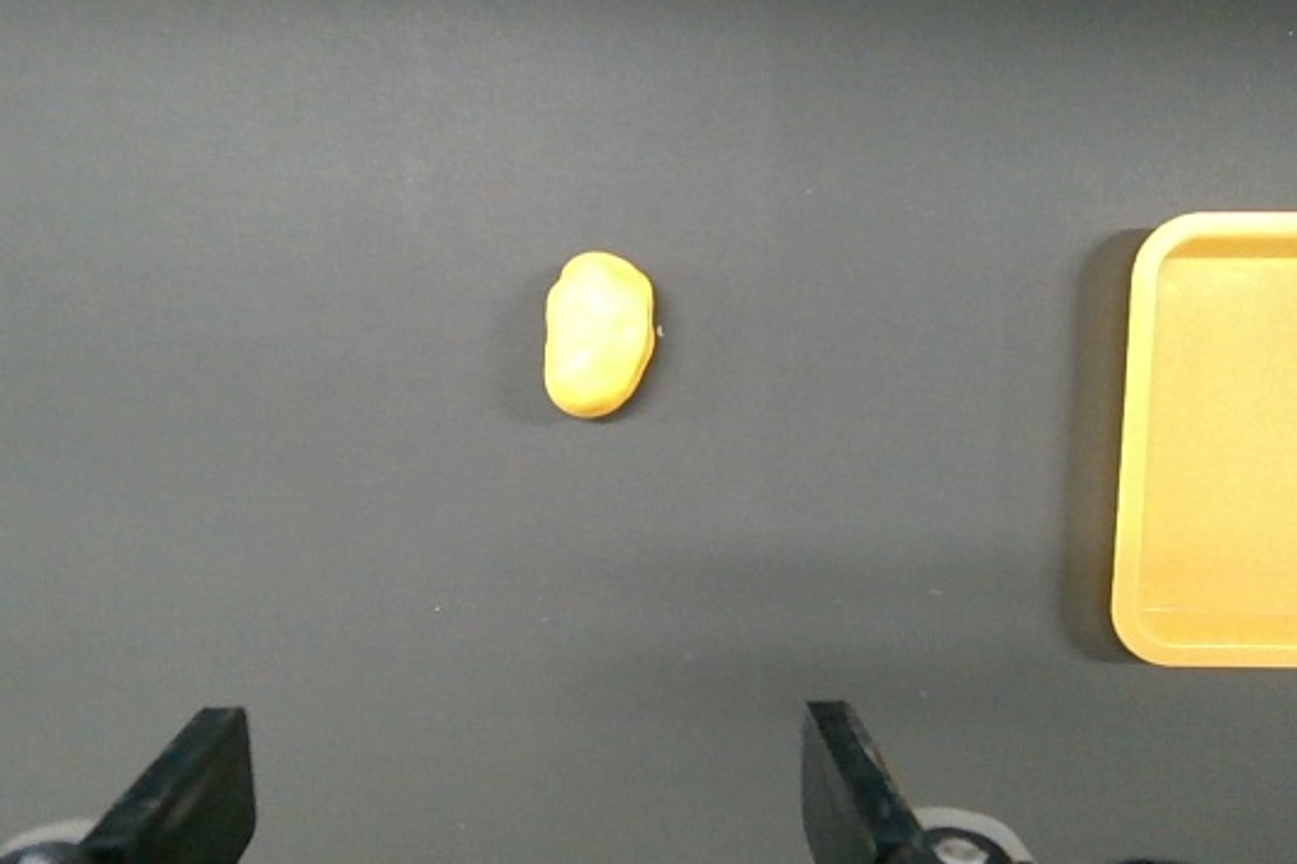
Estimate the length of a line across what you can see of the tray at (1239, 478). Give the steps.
True size ≈ 26.0 cm
Edge pixels: (1236, 215), (1236, 665)
Size in the image = 665 − 215 = 450 px
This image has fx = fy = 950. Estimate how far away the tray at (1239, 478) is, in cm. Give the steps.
Distance = focal length × true size / size in the image = 950 × 26.0 / 450 = 54.9 cm
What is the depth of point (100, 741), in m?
0.602
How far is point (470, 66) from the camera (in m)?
0.556
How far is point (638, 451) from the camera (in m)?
0.574
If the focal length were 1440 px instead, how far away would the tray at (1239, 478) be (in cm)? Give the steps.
Distance = focal length × true size / size in the image = 1440 × 26.0 / 450 = 83.2 cm
